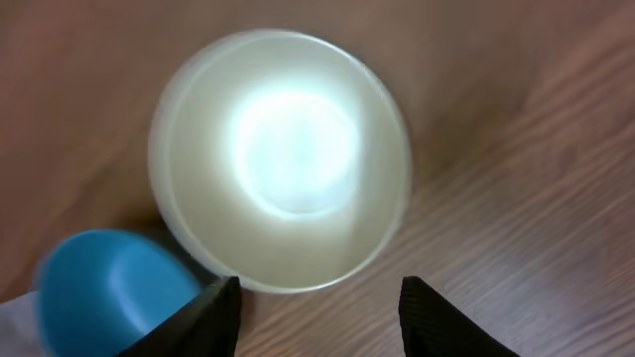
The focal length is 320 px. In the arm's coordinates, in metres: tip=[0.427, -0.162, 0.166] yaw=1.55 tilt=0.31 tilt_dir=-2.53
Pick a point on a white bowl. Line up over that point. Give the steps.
White bowl: pixel (280, 160)
Where the gripper would land: (354, 182)
Gap right in the picture ~ -0.062 m
Gap up in the picture ~ 0.017 m
Picture right, in the arm's axes = (cos(yaw), sin(yaw)) = (cos(1.55), sin(1.55)) = (0.021, 1.000)
Picture up, in the arm's axes = (-sin(yaw), cos(yaw)) = (-1.000, 0.021)
Move = gap right * picture right + gap up * picture up = -0.062 * (0.021, 1.000) + 0.017 * (-1.000, 0.021) = (-0.018, -0.062) m
Target = tip + move = (0.427, -0.162) + (-0.018, -0.062) = (0.409, -0.224) m
Distance to move = sqrt((-0.018)**2 + (-0.062)**2) = 0.065 m
Lined up before moving (within 0.02 m)? 0.065 >= 0.02, so no
